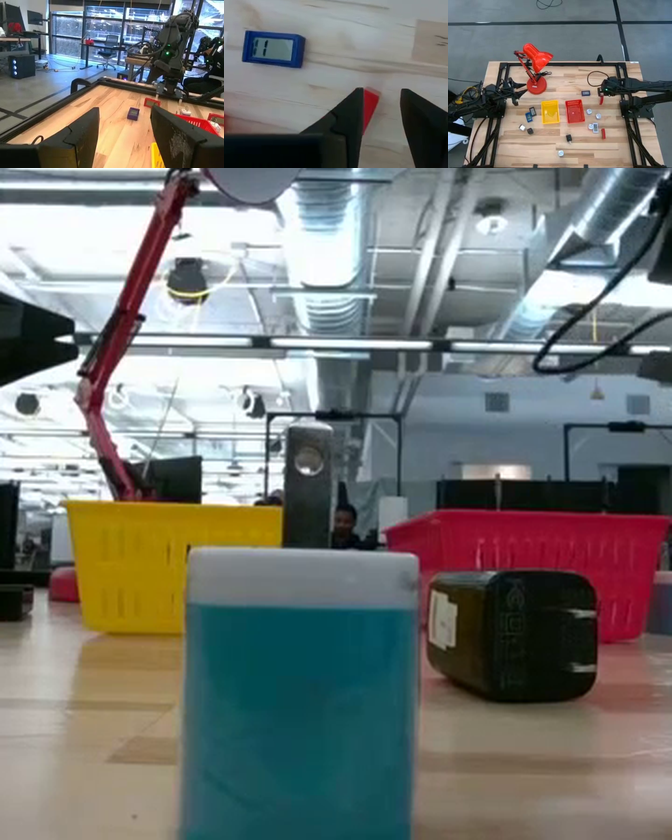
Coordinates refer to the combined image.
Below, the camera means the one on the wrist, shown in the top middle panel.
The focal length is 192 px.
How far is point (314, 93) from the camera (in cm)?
21.0
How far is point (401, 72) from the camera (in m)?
0.200
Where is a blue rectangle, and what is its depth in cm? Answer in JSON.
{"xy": [274, 50], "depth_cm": 20.5}
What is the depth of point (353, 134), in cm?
6.8
